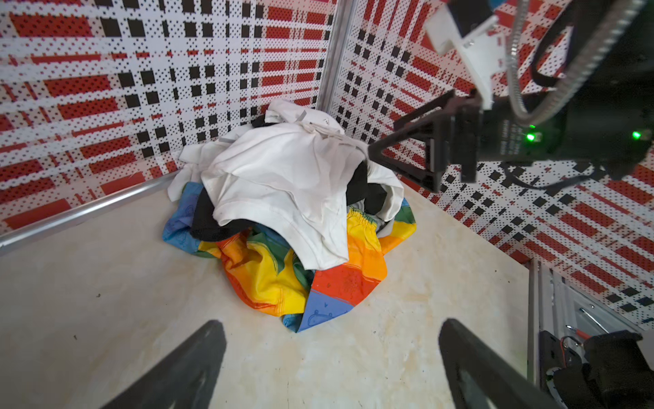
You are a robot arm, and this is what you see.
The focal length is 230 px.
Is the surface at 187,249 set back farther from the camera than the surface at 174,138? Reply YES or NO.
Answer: NO
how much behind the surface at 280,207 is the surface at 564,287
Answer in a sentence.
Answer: I'd say 8.6 inches.
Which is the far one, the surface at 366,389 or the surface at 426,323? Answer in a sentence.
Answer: The surface at 426,323 sits farther back.
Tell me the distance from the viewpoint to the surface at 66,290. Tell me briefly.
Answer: About 12.0 inches from the camera.
